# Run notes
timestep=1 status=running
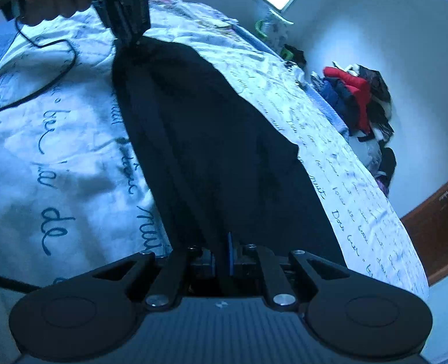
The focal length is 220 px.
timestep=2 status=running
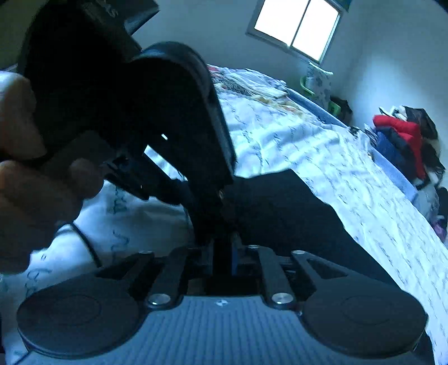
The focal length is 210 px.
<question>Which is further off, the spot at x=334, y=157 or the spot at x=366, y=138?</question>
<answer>spot at x=366, y=138</answer>
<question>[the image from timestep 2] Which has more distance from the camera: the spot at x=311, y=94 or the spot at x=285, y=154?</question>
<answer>spot at x=311, y=94</answer>
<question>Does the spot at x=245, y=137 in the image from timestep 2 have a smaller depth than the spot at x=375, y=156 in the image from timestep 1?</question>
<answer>Yes.</answer>
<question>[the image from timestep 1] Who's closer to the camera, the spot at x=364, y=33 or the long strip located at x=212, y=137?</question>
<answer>long strip located at x=212, y=137</answer>
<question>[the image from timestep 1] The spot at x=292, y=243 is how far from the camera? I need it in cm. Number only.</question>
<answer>18.3</answer>
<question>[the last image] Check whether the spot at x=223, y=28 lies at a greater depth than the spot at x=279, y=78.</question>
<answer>No.</answer>
